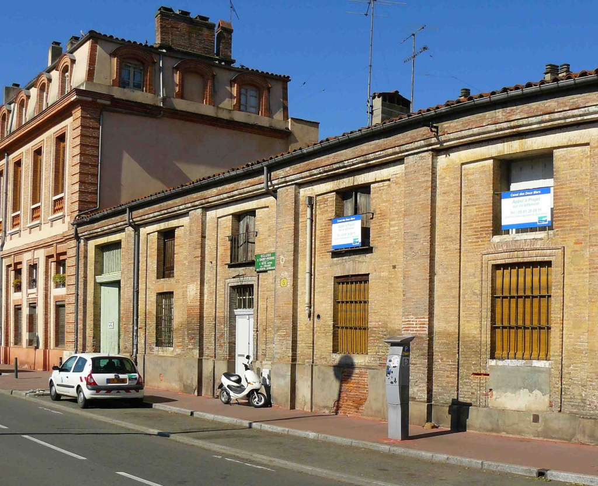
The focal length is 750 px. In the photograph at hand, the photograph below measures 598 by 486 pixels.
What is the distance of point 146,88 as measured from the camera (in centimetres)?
3144

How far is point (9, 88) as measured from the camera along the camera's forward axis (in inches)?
1539

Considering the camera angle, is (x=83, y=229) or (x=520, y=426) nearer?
(x=520, y=426)

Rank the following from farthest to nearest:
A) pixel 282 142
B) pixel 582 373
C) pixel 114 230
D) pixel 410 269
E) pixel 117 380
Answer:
pixel 282 142 → pixel 114 230 → pixel 117 380 → pixel 410 269 → pixel 582 373

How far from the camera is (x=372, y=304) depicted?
53.9ft

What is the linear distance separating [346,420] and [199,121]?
64.5ft

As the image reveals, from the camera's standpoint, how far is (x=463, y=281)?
1443cm

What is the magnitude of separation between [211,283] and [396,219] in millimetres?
7993

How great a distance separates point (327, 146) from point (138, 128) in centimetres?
1563

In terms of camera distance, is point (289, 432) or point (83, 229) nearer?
point (289, 432)

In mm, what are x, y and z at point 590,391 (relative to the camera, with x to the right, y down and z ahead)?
(4757, 2428, 12305)

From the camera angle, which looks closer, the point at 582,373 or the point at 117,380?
the point at 582,373

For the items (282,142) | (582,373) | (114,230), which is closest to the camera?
(582,373)

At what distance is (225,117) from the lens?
1303 inches

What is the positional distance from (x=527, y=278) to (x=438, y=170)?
2.86 metres

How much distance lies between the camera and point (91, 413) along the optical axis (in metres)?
18.0

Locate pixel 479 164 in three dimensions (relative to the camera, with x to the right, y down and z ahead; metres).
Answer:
(3.43, -1.49, 14.33)

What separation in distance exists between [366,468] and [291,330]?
7582 mm

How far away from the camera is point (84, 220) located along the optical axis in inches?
1163

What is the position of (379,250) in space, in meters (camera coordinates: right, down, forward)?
(1.76, 0.16, 16.39)

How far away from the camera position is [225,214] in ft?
71.3

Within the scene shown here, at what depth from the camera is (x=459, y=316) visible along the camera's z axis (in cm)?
1445

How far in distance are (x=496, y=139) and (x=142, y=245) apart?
15259mm
